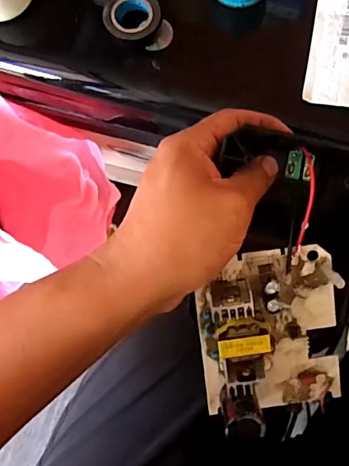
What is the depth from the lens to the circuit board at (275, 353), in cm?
26.4
